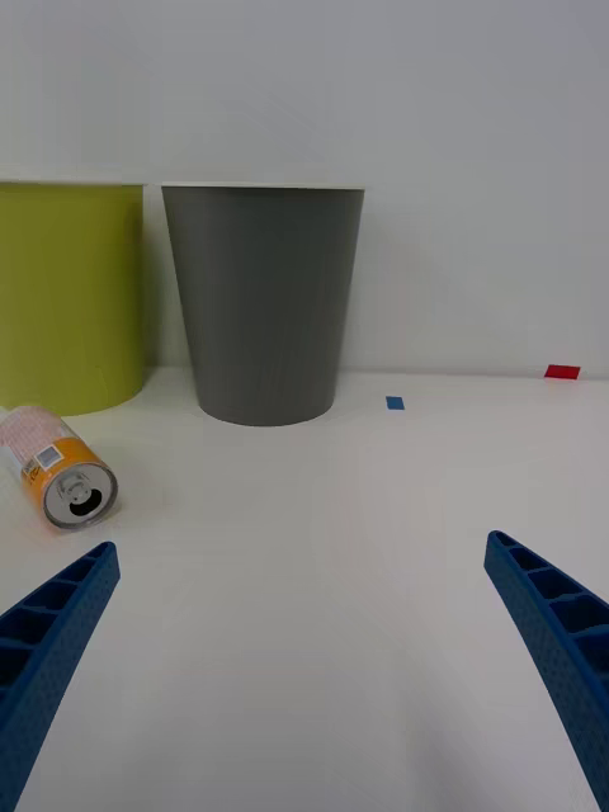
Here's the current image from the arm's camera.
The vector from the light green bin at <71, 300> to the gray bin at <265, 305> has a length of 189 mm.
Along the camera's viewing axis, the gray bin at <265, 305> is 453 mm out.
Measured across, the gray bin at <265, 305> comes to 168 mm.
